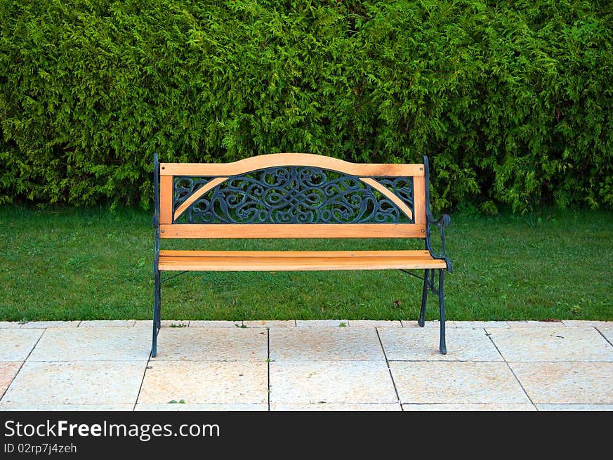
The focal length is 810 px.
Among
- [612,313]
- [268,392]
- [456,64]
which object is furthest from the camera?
[456,64]

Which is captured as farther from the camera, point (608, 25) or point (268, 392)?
point (608, 25)

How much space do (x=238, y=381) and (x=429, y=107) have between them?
4041 millimetres

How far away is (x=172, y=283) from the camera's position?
18.0 feet

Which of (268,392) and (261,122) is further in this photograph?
(261,122)

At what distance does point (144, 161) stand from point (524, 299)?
11.9 feet

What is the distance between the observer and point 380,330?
450 cm

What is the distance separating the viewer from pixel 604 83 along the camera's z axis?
6.93 m

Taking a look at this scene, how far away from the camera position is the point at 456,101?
276 inches

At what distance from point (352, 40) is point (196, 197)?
3228 millimetres

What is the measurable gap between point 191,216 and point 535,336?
1978 mm

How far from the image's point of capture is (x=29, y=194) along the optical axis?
746cm

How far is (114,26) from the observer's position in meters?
6.95

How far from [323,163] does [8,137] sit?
4.02m

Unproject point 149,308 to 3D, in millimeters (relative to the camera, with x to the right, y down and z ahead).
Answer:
(-953, 476, 4885)

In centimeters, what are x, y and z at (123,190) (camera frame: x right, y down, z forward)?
(-168, -36, 744)

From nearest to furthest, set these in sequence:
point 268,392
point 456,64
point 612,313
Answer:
1. point 268,392
2. point 612,313
3. point 456,64

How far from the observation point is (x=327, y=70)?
273 inches

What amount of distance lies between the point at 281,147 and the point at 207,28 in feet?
3.94

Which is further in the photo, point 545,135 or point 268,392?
point 545,135

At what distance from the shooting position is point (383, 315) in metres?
4.80

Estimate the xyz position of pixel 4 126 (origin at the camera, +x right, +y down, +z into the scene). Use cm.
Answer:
(-269, -92, 718)
